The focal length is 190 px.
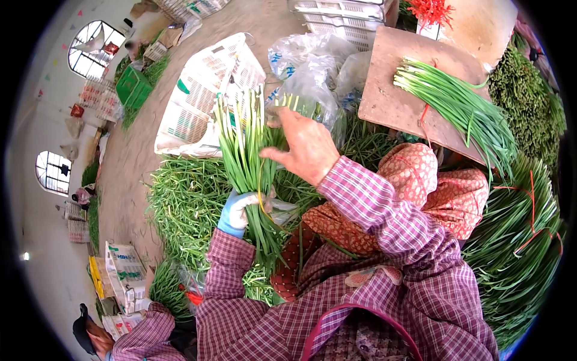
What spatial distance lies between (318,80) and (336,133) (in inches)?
11.61

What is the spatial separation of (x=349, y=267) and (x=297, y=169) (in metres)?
0.266

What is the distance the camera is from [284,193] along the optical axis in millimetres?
802

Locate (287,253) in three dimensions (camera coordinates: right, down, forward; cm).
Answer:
(-0.8, 21.4, 48.1)

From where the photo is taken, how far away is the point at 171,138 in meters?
0.851

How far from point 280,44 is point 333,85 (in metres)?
0.351

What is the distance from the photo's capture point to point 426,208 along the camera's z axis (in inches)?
16.21

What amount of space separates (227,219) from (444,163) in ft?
2.783

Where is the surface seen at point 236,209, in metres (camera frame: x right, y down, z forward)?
(-0.098, 0.061, 0.326)

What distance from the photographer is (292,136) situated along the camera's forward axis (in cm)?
24.2

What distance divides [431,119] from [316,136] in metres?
0.331

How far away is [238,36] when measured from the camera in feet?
2.308

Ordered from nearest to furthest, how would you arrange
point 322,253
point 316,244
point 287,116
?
1. point 287,116
2. point 322,253
3. point 316,244

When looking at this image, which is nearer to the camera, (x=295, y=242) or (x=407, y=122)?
(x=407, y=122)

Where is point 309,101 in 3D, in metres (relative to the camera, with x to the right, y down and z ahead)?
(0.062, -0.243, 0.567)

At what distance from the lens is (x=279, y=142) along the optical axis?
29.4 centimetres

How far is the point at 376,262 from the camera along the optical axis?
34.9 centimetres

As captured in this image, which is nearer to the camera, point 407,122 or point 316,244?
point 407,122

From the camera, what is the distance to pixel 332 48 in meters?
0.737

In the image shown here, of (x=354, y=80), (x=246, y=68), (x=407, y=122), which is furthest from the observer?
(x=246, y=68)

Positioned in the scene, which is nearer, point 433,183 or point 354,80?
point 433,183

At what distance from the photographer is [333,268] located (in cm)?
37.6

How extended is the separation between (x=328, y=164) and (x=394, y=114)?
0.887 feet
